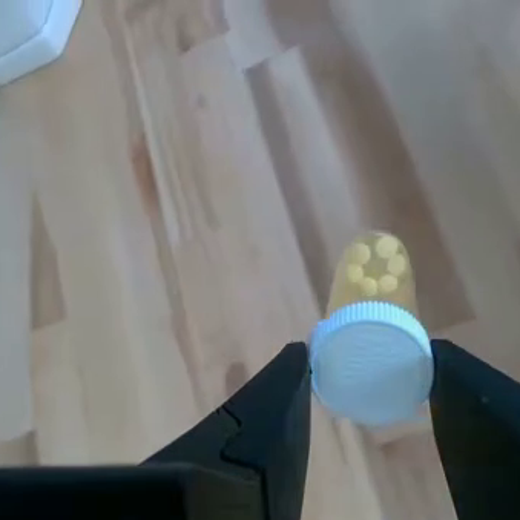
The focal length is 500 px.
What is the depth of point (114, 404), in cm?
33.3
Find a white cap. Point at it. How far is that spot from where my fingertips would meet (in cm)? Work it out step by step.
Where the fingertips would meet: pixel (376, 362), depth ≈ 10.9 cm
White cap: pixel (370, 342), depth ≈ 9.7 cm
Forward = object depth − fingertip depth = 9.7 − 10.9 = -1.2 cm
Right of the fingertips ≈ -0.2 cm
Down from the fingertips ≈ -0.6 cm
Straight-line distance = √(forward² + right² + down²) = √((-1.2)² + (-0.2)² + (-0.6)²) = 1.4 cm
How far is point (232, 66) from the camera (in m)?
0.369
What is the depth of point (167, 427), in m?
0.319
